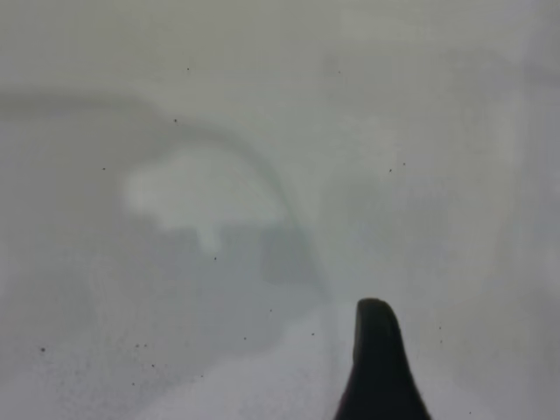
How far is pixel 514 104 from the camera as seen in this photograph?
0.28m

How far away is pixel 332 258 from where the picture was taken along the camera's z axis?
0.822ft

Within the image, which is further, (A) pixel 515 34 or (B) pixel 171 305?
(A) pixel 515 34

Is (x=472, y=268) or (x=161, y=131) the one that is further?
(x=472, y=268)

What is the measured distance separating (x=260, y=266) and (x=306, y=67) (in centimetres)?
9.0

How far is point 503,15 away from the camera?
0.901 feet

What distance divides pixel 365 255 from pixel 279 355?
62 millimetres

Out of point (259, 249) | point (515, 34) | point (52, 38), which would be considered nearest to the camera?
point (52, 38)

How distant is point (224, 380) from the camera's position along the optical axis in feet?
0.78

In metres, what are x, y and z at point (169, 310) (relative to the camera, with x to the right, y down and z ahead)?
(-0.049, 0.039, 0.224)

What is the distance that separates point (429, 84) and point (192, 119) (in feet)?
0.39

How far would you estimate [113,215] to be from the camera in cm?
21.1

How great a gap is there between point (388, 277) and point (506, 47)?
13.3 cm

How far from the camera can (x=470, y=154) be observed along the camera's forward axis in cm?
27.6

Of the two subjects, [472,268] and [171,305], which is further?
[472,268]

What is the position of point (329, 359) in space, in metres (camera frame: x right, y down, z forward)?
(0.021, 0.068, 0.256)

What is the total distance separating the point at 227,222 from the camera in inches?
9.02

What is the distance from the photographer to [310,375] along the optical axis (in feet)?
0.83

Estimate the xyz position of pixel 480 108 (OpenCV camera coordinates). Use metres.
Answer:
(0.099, -0.055, 0.275)

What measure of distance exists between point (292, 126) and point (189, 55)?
0.05 meters

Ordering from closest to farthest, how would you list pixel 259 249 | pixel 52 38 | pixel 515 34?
pixel 52 38 < pixel 259 249 < pixel 515 34

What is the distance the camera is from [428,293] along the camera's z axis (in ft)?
0.90

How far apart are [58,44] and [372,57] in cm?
13.3
